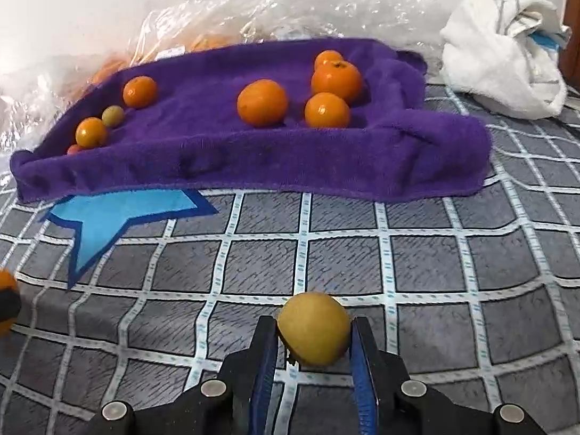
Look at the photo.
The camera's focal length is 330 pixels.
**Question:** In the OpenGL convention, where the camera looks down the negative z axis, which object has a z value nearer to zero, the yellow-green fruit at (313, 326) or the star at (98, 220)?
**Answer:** the yellow-green fruit

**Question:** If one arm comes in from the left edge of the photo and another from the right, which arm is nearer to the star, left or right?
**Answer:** left

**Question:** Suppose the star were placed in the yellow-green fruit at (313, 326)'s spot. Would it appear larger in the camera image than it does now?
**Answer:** yes

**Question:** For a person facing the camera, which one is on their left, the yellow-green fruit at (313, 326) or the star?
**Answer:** the yellow-green fruit

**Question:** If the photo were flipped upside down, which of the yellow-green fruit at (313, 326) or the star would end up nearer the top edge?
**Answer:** the yellow-green fruit

